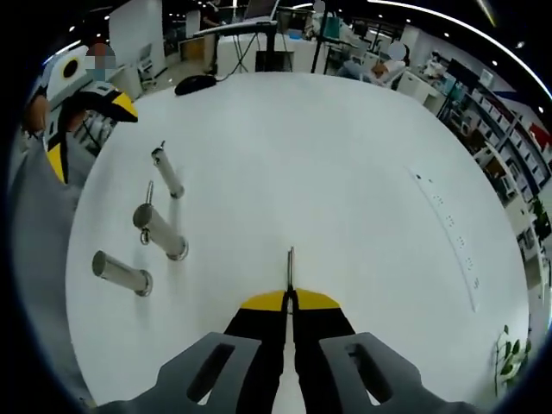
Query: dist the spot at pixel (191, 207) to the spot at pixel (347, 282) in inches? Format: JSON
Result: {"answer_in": 6.9}
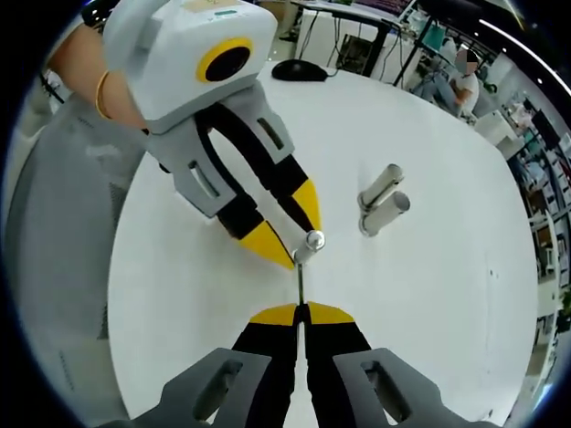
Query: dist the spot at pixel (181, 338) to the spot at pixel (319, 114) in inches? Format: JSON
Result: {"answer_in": 13.3}
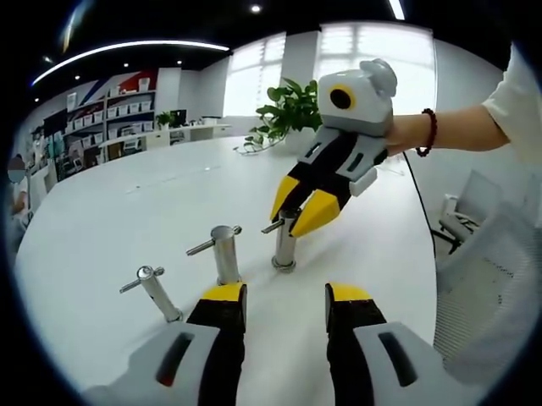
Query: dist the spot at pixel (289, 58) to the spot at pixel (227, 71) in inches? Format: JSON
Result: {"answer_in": 79.6}
